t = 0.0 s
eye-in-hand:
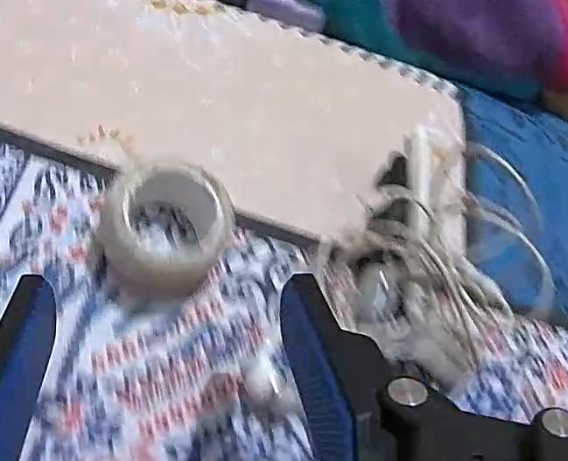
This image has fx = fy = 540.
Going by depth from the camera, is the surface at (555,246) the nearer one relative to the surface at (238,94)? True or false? false
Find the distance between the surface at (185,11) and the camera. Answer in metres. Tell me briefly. Roughly 0.208 m from the viewpoint.
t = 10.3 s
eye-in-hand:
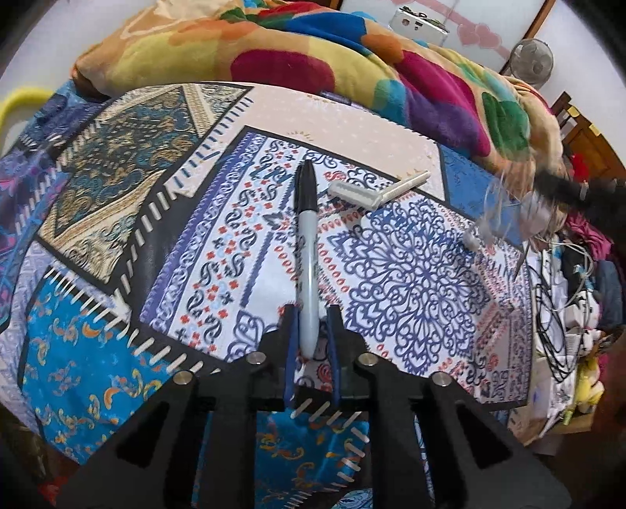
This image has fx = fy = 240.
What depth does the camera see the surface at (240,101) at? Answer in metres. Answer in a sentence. The surface at (240,101) sits about 0.199 m away.
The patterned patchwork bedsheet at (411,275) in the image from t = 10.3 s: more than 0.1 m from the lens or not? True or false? true
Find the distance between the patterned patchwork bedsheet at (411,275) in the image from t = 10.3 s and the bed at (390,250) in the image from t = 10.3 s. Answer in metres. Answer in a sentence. They're about 0.022 m apart.
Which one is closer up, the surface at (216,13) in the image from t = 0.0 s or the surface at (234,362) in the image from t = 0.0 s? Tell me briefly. the surface at (234,362) in the image from t = 0.0 s
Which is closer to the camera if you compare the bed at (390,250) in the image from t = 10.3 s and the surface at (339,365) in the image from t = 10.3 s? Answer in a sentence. The surface at (339,365) in the image from t = 10.3 s is in front.
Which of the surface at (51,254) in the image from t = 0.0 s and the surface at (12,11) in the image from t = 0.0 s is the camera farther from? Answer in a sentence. The surface at (12,11) in the image from t = 0.0 s is deeper.
